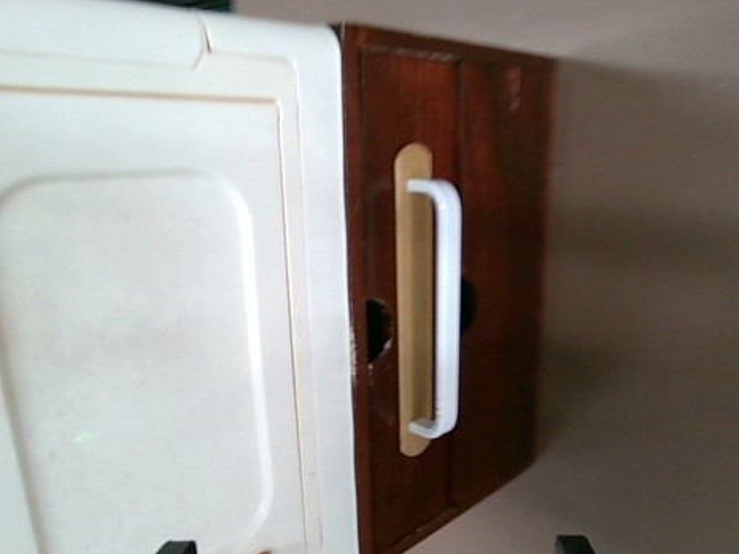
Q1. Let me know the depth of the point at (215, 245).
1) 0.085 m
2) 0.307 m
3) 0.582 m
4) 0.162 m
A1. 2) 0.307 m

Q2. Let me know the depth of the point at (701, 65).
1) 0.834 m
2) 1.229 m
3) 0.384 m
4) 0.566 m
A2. 3) 0.384 m

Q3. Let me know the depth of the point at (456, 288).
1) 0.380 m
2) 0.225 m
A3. 1) 0.380 m

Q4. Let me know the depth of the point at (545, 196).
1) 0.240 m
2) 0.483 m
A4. 2) 0.483 m

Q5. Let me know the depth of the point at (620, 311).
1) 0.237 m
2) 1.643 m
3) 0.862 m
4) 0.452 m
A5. 4) 0.452 m

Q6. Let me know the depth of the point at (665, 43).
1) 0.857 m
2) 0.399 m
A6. 2) 0.399 m

